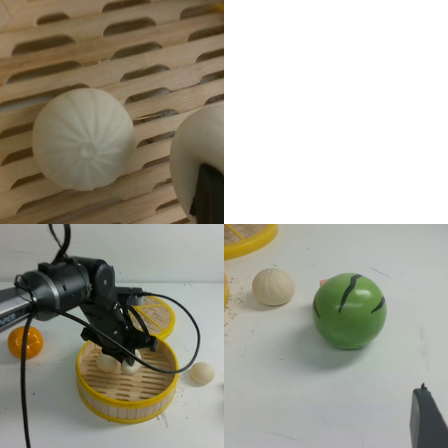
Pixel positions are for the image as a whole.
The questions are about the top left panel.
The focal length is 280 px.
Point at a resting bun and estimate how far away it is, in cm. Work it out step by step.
Location: (83, 138)
Opposite edges: (33, 154), (132, 125)
Size in the image = sqrt((132 - 33)^2 + (154 - 125)^2) = 103 px
Physical size: about 5.0 cm
Depth = focal length * physical size / size in the image = 280 * 5.0 / 103 = 13.6 cm
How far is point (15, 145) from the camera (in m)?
0.150
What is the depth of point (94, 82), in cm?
16.6
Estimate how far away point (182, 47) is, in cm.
17.7
